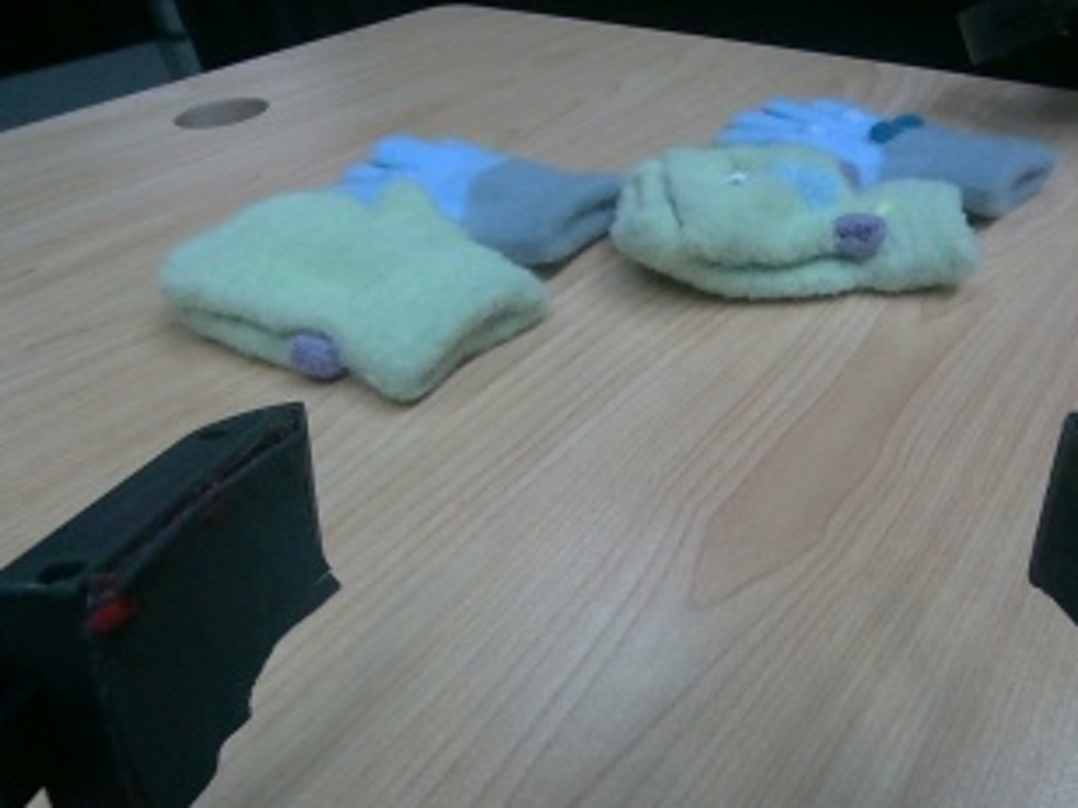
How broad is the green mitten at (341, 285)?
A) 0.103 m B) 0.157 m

A) 0.103 m

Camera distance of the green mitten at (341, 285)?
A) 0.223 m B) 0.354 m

A) 0.223 m

